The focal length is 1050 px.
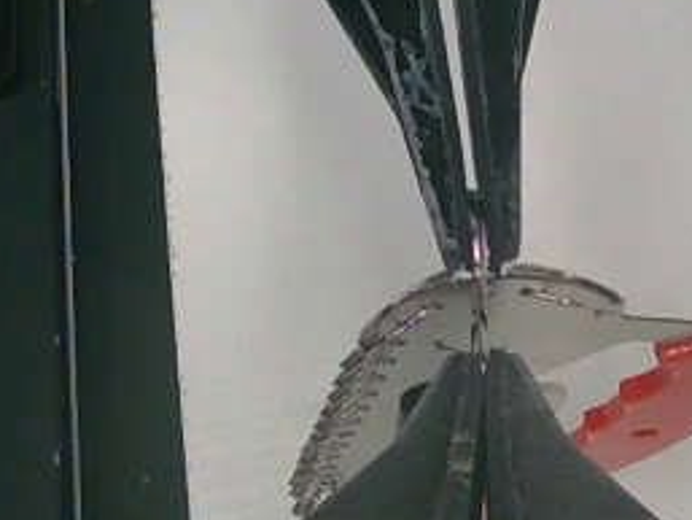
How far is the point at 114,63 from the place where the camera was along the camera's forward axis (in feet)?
1.37

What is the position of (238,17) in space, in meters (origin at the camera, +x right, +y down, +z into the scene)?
(-0.041, -0.095, 0.421)

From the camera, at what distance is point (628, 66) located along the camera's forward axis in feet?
1.31

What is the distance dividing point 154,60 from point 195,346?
0.12m

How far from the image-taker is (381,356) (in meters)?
0.19

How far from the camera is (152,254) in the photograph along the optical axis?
14.94 inches

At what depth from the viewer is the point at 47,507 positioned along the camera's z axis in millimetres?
336

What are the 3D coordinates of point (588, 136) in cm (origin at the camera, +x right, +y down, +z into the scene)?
(9.1, -4.7, 38.7)

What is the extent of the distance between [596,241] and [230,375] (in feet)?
0.44

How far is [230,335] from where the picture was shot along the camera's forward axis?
36.1 centimetres

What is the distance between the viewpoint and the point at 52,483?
0.34 m

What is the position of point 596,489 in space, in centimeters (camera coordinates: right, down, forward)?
(2.3, 2.1, 9.5)

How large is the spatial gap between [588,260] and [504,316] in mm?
198

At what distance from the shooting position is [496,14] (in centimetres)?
14.7

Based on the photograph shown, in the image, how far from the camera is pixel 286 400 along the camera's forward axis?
349 mm

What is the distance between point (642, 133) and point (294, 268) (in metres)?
0.14

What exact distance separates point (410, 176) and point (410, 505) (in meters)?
0.30
